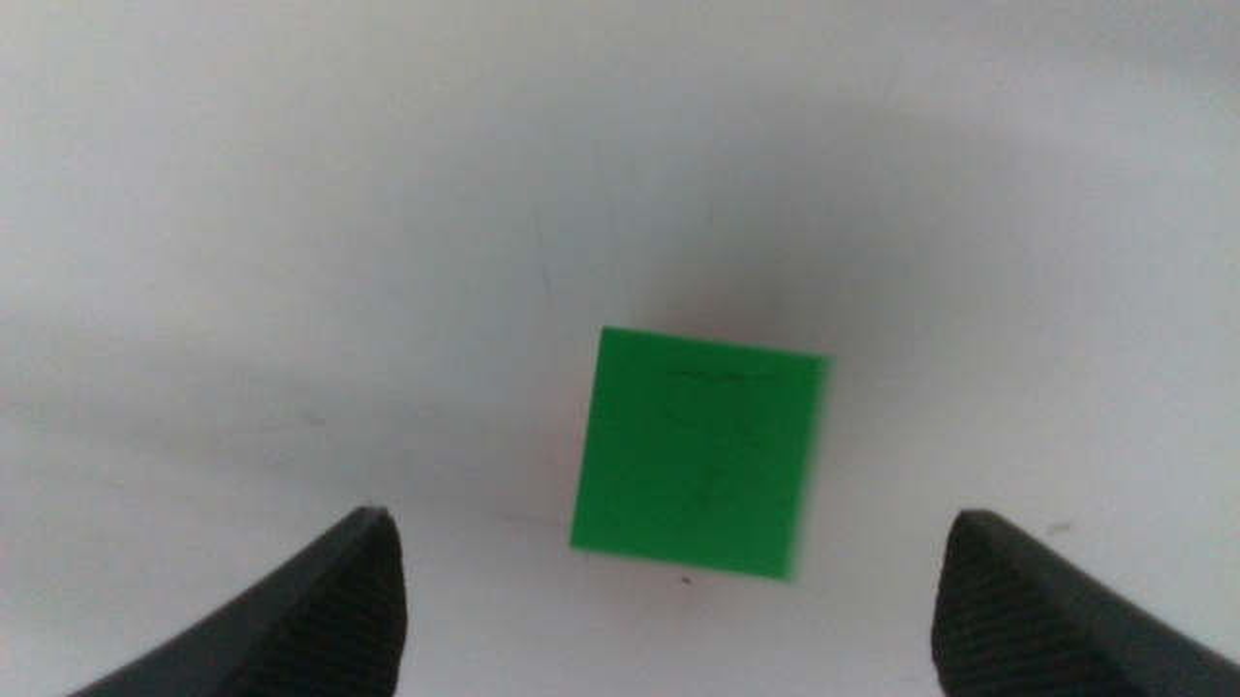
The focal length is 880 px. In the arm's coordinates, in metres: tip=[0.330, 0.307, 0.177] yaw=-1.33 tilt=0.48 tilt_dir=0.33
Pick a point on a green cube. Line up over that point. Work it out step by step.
Green cube: pixel (698, 450)
Going straight down, the gripper lands at: (664, 534)
Offset right in the image ≈ 0.008 m
Offset up in the image ≈ 0.019 m
Image right, in the arm's axes = (cos(yaw), sin(yaw)) = (cos(-1.33), sin(-1.33)) = (0.238, -0.971)
Image up, in the arm's axes = (-sin(yaw), cos(yaw)) = (0.971, 0.238)
Move = offset right × image right + offset up × image up = 0.008 × (0.238, -0.971) + 0.019 × (0.971, 0.238) = (0.020, -0.003) m
Goal = tip + move = (0.330, 0.307) + (0.020, -0.003) = (0.350, 0.304) m
Length of the move = √(0.020² + (-0.003)²) = 0.02022 m
Lined up to begin with (within 0.02 m)? 0.02022 ≥ 0.02, so no
